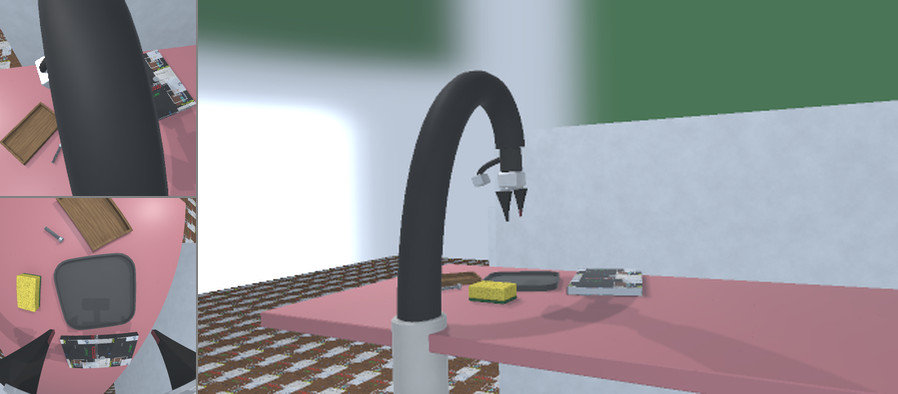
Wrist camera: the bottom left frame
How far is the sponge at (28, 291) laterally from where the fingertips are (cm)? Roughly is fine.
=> Left: 16 centimeters
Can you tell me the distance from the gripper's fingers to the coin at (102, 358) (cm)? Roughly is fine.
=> 27 centimeters
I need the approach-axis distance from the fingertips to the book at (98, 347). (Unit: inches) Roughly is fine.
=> 6 inches
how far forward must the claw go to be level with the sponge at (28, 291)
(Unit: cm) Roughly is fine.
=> 12 centimeters
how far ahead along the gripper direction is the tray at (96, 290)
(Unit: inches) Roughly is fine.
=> 6 inches
